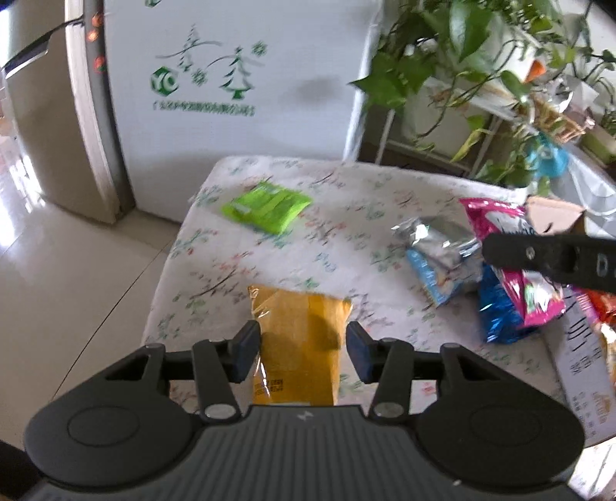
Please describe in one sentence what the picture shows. A black robotic gripper is positioned in front of a yellow-orange packet on a surface with a floral covering, with several other colourful packets nearby and leafy green plants in the background.
Along the viewing direction, how far away is the pink packet at (x=496, y=219) (mm)? No need to be exact. Don't use digits. one hundred forty millimetres
What's the distance to the tablecloth at (x=346, y=185) from the camera position (mm)? No need to be exact. Don't use digits. three hundred seventy-five millimetres
Estimate depth: the spot at (x=404, y=92). Measure in mm. No need to be exact. Don't use digits. two hundred ninety-one millimetres
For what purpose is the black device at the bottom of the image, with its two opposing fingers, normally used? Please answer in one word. Gripping
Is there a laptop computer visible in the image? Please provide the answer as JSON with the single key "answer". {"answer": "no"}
